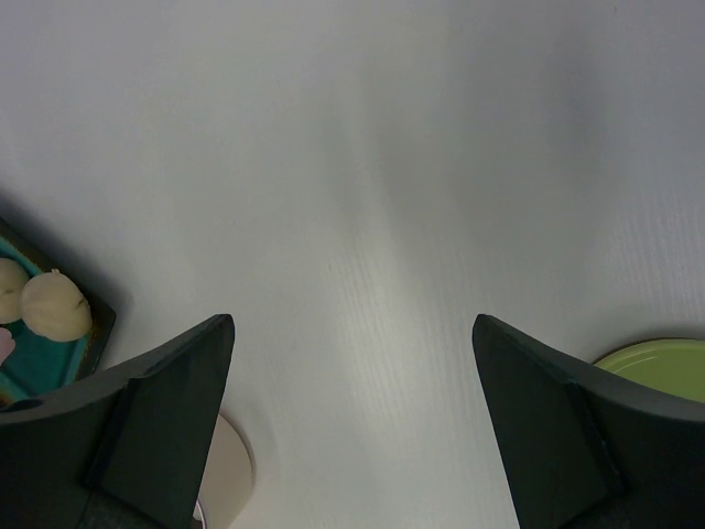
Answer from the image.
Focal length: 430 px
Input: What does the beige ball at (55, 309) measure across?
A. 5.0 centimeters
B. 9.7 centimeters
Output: A
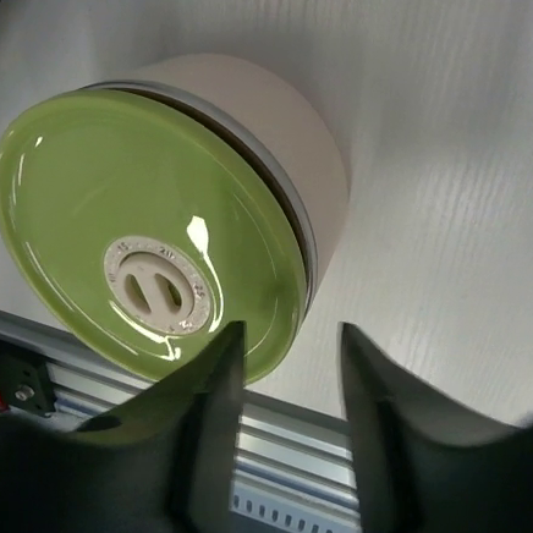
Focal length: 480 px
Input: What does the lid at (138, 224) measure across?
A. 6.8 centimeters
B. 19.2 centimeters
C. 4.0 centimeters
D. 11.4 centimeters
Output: D
